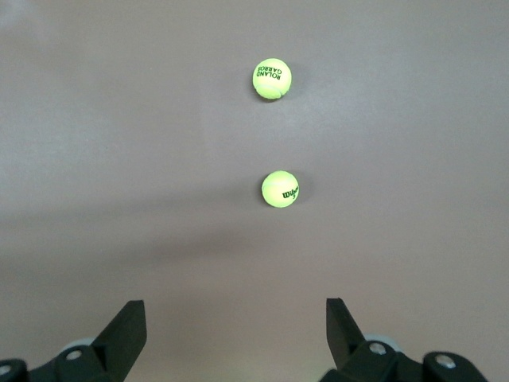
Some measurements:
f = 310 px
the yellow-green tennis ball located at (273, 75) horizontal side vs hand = right
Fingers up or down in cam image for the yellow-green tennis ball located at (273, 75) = up
